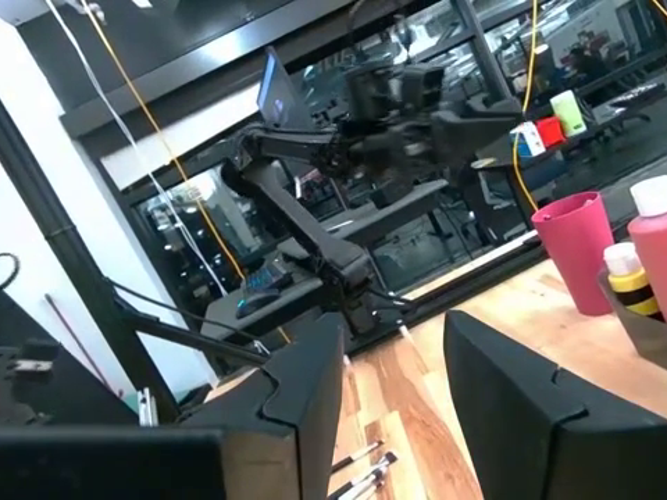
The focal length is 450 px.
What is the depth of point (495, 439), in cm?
7.7
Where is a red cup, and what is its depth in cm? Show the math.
Pixel: (573, 227)
Edge pixels: (563, 199), (602, 314)
Apparent size = √((602 − 563)² + (314 − 199)²) = 121 px
Actual size ≈ 14.4 cm
Distance from the camera = focal length × actual size ÷ apparent size = 450 × 14.4 ÷ 121 = 53.6 cm
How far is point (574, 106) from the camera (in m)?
2.35
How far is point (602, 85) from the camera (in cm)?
324.3
